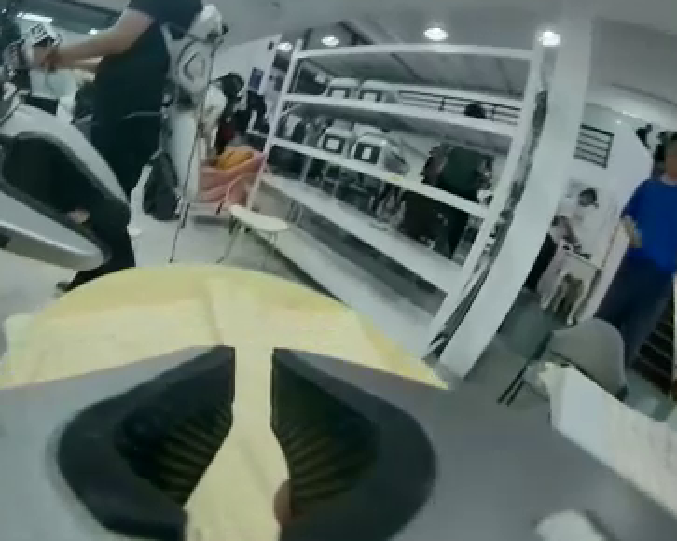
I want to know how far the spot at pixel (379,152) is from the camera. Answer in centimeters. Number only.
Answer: 194.8
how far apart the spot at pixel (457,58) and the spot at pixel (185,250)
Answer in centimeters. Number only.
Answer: 239.9
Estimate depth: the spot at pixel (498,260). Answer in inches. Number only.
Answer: 71.0
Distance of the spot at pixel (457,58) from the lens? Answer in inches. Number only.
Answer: 57.7
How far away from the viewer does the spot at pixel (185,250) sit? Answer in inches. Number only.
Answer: 79.6
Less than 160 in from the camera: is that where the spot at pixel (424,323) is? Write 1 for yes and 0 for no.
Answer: 1
